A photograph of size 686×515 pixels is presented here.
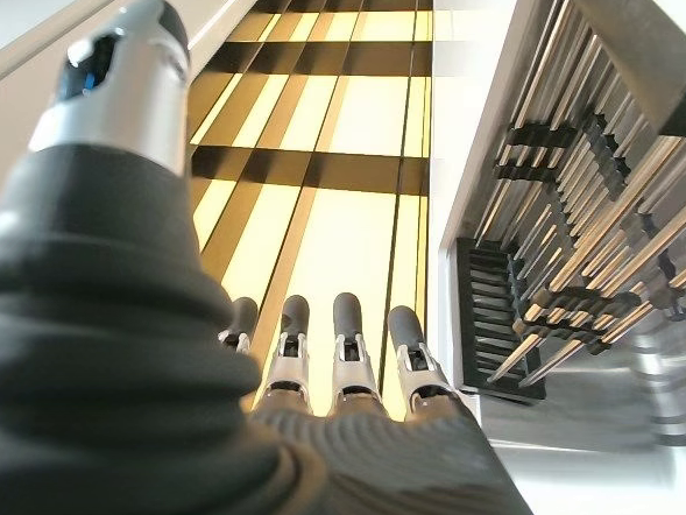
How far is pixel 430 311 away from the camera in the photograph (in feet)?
1.988

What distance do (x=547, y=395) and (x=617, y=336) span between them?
165mm

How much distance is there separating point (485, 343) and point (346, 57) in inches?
42.18

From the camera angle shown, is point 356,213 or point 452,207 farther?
point 356,213

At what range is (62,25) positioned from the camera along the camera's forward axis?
615 millimetres

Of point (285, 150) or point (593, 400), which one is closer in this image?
point (593, 400)

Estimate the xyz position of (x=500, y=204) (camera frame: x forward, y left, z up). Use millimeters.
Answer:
(468, -192, 67)

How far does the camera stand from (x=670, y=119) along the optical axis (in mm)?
122

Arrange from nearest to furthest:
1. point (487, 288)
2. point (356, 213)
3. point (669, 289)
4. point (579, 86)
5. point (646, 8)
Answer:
1. point (646, 8)
2. point (669, 289)
3. point (579, 86)
4. point (487, 288)
5. point (356, 213)

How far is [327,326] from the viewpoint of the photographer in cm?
65.3

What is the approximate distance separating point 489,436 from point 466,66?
0.488 m

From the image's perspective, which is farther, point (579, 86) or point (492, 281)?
point (492, 281)

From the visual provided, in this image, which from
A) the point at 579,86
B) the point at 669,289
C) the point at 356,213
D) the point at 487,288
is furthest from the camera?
the point at 356,213

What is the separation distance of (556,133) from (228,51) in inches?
48.41

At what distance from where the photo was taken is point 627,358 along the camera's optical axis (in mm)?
446

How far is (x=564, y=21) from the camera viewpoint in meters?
0.303

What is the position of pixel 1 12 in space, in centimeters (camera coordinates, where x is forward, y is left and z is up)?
(61.9, 65.5, 47.1)

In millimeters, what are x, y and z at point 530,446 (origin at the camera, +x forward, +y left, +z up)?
(412, -190, -193)

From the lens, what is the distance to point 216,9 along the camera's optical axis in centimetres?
112.8

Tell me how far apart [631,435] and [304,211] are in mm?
628

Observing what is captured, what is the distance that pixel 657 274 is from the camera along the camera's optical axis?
0.247 meters

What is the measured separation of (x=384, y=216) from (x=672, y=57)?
2.254ft

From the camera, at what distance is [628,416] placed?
1.396 feet
